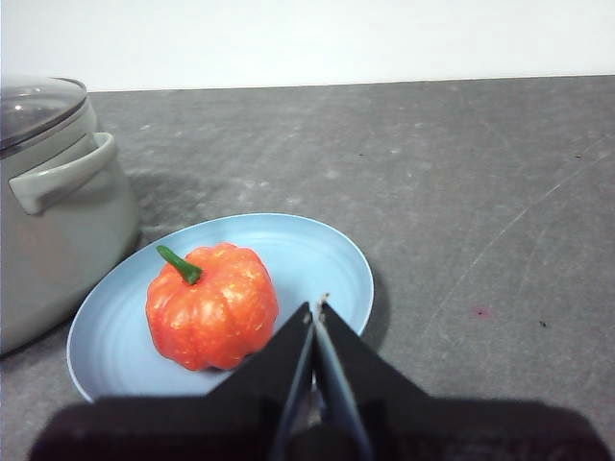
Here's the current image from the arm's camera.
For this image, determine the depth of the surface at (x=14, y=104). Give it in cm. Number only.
38.7

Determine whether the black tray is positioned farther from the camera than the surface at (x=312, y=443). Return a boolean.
No black tray in this image

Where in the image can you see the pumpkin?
(x=212, y=305)

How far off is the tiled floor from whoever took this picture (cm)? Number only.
Not in the image

